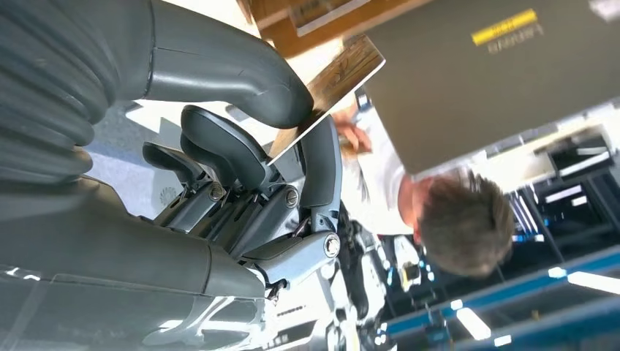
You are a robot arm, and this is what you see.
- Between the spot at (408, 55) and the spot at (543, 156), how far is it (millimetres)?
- 2663 millimetres
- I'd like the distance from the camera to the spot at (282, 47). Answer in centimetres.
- 25.3 centimetres
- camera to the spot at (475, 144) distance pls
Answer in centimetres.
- 32.4 centimetres
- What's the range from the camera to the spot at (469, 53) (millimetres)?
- 375 millimetres
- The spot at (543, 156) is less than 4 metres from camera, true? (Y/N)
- Y
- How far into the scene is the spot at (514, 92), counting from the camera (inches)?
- 13.3 inches
